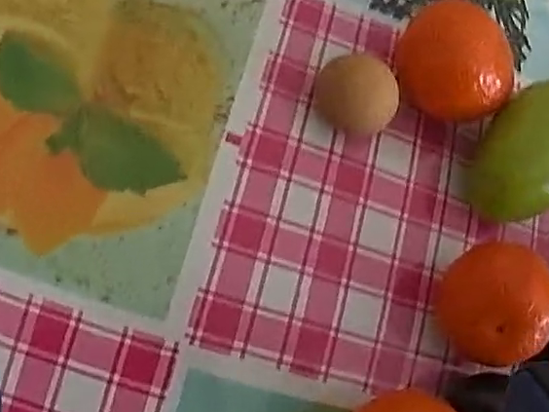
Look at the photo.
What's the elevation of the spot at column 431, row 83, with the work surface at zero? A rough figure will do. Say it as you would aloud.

two centimetres

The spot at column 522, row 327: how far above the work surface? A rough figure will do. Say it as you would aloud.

three centimetres

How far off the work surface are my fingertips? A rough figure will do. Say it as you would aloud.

three centimetres

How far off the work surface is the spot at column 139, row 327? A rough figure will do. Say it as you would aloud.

zero centimetres

